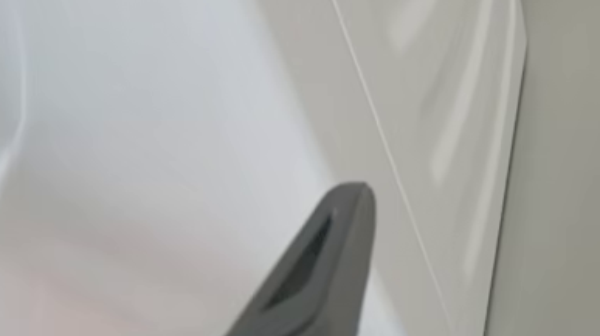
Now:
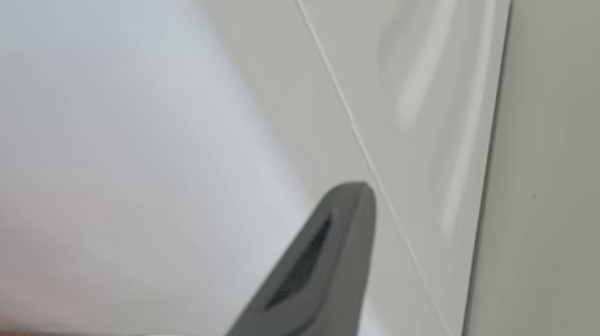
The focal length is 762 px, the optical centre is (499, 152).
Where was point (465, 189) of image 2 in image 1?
[484, 238]
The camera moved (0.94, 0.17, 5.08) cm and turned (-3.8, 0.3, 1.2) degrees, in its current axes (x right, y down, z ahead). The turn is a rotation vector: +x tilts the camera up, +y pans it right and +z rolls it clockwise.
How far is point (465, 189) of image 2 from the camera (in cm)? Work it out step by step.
Match in image 1: (484, 238)
Lens distortion: small
Corrected for the turn = (484, 238) rotated by (3.8, -0.3, -1.2) degrees = (481, 187)
Parallax in x = 481 - 465 = 16 px
Pixels from centre = 481 - 499 = -18 px
Depth = (focal length · move right - pixels from centre · move ahead) / parallax = (762 · 0.94 - (-18) · 5.08) / 16 = (716.28 - (-91.44)) / 16 = 807.72 / 16 = 50.5 cm
